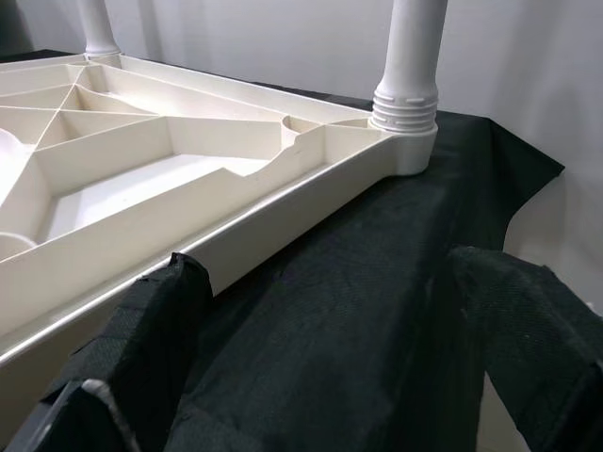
The estimated depth of the point at (x=548, y=64) from the camera is 45.6 cm.
The depth of the point at (x=99, y=228) is 16.7 cm.
As the crow flies, the point at (x=259, y=433) to the point at (x=166, y=59) is 77.1 cm.
From the viewpoint of this photo, the point at (x=117, y=341) is 6.5 cm away.
From the point at (x=548, y=64) to the point at (x=266, y=143) it is 36.5 cm.
